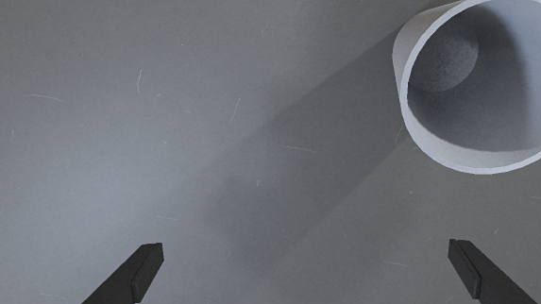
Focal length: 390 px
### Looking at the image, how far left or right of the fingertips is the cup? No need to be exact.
4 inches to the right.

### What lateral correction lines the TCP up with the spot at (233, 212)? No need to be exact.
2 inches to the left.

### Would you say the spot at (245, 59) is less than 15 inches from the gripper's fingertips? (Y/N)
Y.

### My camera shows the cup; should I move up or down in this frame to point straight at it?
Up.

